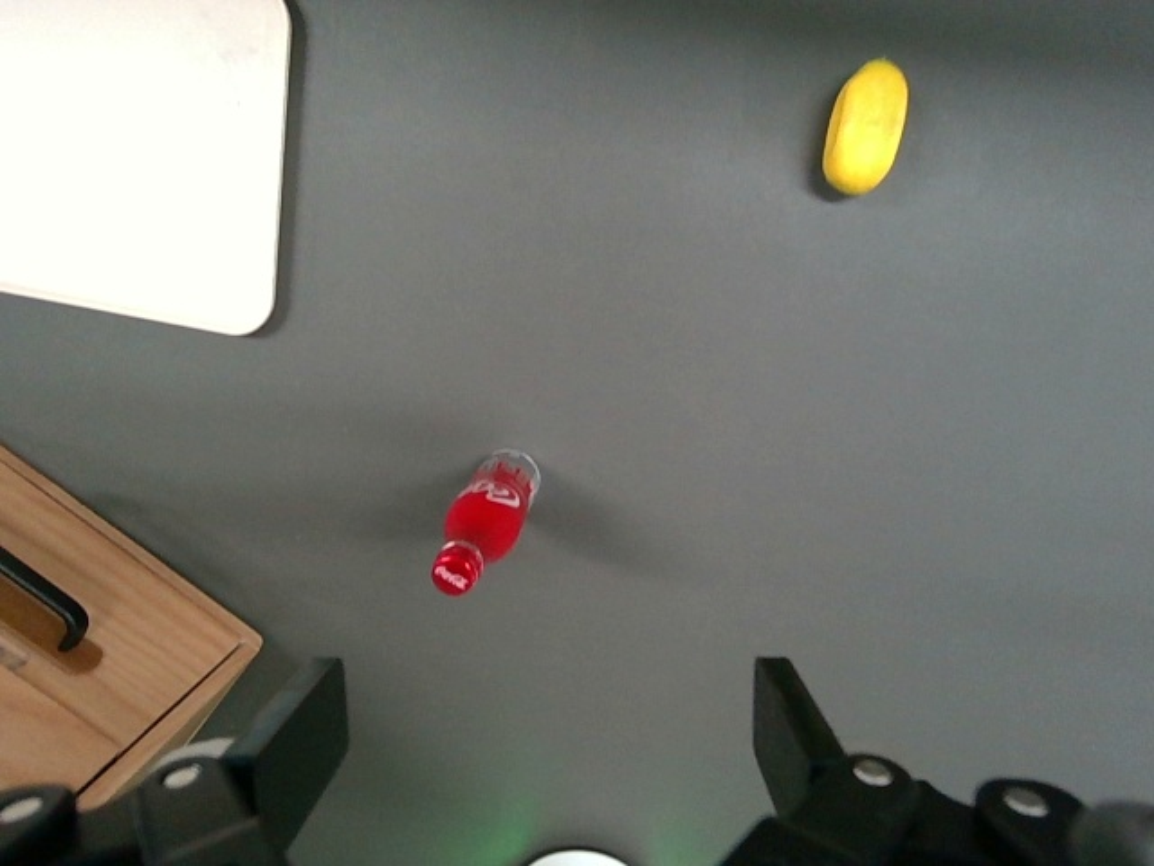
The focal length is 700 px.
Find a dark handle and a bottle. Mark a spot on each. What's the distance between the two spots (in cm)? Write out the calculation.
Dark handle: at (13, 569), depth ≈ 49.8 cm
Bottle: at (487, 515), depth ≈ 47.1 cm
Difference in the image plane ≈ 35.1 cm
Depth difference = 49.8 - 47.1 = 2.7 cm
Straight-line distance = √(difference in the image plane² + depth difference²) = √(35.1² + 2.7²) = 35.2 cm
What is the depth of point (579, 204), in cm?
54.0
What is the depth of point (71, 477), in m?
0.624
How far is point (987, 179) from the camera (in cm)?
52.0
